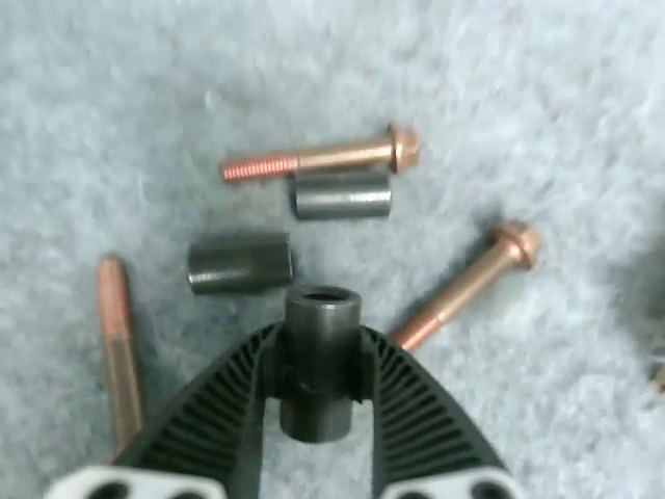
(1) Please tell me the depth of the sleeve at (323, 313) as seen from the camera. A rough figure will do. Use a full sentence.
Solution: From where the picture was taken, the sleeve at (323, 313) is about 4 inches away.
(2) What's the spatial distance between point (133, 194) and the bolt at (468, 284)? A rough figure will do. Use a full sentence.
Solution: Point (133, 194) and the bolt at (468, 284) are 5 inches apart.
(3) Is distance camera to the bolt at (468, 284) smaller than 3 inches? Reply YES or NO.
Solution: NO.
